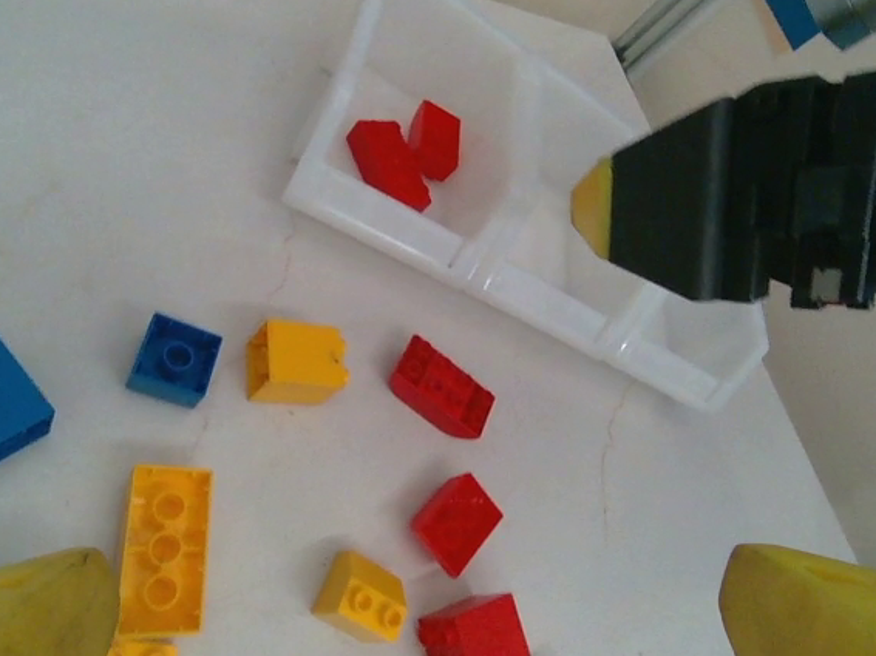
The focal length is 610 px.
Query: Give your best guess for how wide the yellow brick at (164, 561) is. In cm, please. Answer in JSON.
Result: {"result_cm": 3.1}
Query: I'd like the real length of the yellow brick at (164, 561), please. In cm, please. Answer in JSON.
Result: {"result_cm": 6.4}
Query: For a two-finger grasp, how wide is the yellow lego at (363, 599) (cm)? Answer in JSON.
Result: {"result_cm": 3.9}
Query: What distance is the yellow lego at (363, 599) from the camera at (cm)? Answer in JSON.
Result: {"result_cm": 26.3}
